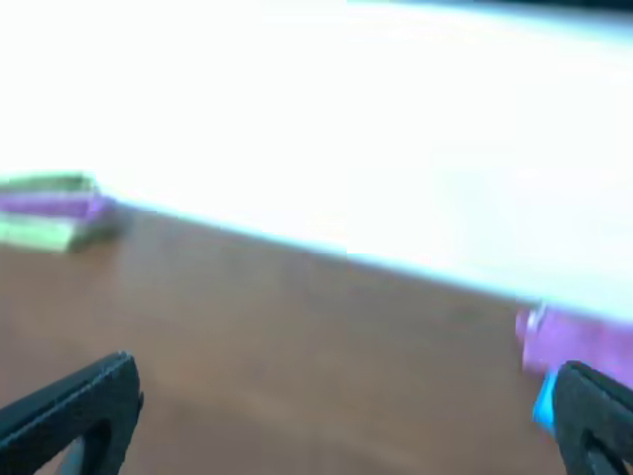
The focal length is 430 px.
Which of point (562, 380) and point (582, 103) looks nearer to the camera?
point (562, 380)

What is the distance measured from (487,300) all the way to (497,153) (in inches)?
8.03

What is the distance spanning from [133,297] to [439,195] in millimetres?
437

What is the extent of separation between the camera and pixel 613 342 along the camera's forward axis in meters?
0.460

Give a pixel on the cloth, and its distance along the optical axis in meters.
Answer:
(623, 355), 0.440 meters

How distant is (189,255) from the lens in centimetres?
61.1

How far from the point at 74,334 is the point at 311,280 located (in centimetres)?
27.5

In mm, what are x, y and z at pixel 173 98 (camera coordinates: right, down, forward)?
(-247, -241, 755)

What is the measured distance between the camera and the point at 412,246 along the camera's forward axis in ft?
2.218

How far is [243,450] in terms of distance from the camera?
0.339 meters

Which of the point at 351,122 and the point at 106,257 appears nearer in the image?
the point at 106,257

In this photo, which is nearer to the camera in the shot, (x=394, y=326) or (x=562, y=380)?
(x=562, y=380)

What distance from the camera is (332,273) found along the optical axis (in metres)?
0.600

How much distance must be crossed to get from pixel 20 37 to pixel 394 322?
34.22 inches

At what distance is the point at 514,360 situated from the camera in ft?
1.501

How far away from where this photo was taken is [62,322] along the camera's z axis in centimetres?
46.3

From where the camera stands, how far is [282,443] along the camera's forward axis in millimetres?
347

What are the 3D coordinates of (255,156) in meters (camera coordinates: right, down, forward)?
(-0.102, -0.138, 0.732)
